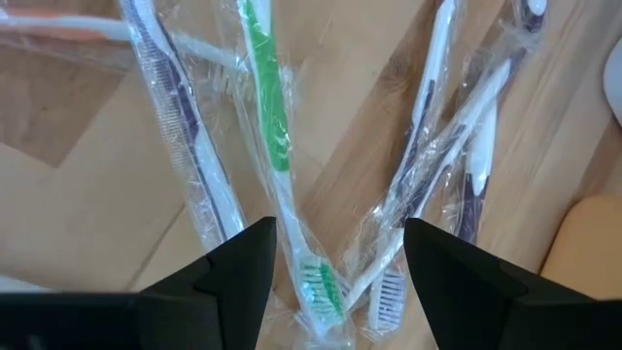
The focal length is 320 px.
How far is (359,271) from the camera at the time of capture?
147 millimetres

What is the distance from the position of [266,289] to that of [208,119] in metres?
0.068

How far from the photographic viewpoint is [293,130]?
14.0 centimetres

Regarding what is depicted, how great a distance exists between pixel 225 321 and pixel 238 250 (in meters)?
0.019

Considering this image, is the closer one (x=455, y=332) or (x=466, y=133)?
(x=455, y=332)

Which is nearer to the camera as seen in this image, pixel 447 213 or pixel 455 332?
pixel 455 332

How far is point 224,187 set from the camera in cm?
12.4

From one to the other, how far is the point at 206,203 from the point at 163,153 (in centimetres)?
2.6

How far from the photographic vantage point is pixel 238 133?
0.128 m

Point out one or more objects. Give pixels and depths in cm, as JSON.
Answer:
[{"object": "wrapped green toothbrush", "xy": [275, 146], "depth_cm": 13.1}]

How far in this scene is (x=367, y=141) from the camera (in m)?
0.154

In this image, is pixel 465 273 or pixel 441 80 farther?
pixel 441 80

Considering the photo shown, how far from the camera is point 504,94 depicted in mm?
187

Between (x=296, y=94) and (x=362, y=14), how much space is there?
0.051 m

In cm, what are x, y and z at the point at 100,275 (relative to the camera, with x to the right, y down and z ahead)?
(-7.9, 3.7, 11.7)

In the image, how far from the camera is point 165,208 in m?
0.123

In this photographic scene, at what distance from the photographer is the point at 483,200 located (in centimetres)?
17.9

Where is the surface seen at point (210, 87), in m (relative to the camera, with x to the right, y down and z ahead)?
(-0.039, -0.034, 0.123)
